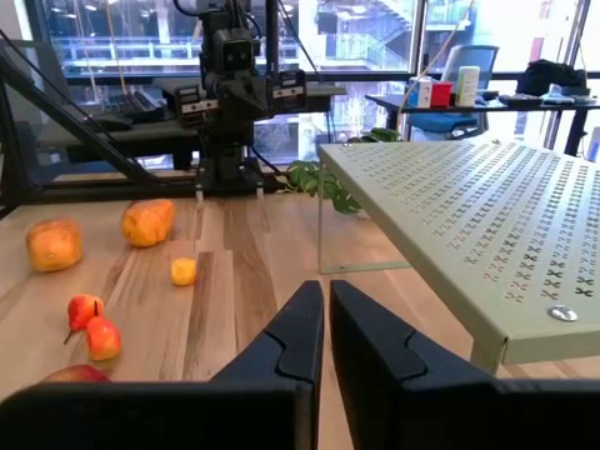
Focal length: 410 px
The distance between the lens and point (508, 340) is 14 cm.
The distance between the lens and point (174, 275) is 45 cm.
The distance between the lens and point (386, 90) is 359 cm.
